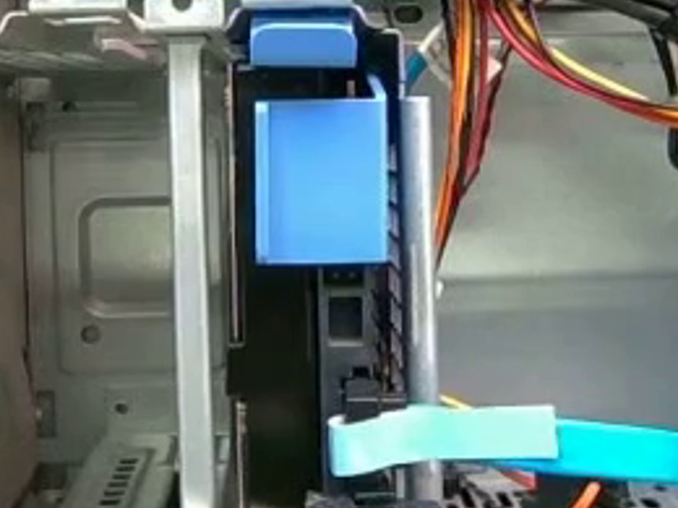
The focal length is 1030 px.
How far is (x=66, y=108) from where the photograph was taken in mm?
307

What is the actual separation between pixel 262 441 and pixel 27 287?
0.16m

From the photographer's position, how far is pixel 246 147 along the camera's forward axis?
16.3 cm

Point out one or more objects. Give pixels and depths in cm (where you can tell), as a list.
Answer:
- metal cage (66, 32)
- disk (319, 181): 16.2 cm

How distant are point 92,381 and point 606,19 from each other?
0.631ft

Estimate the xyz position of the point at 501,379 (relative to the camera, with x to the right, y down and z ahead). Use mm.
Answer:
(50, 38, 328)

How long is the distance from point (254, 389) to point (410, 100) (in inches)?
2.12

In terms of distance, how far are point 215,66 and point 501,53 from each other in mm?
163

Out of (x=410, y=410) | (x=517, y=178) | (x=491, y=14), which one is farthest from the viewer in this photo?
(x=517, y=178)

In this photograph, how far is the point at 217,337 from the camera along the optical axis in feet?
0.56

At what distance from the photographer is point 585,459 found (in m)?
0.16

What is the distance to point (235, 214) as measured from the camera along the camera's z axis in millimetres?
166

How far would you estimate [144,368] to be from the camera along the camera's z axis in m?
0.32

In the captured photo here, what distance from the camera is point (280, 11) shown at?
0.527ft

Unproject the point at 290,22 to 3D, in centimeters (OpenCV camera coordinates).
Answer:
(-0.8, -3.6, 15.9)

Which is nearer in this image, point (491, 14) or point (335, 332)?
point (335, 332)

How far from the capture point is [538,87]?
12.55 inches

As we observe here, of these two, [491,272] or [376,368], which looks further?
[491,272]
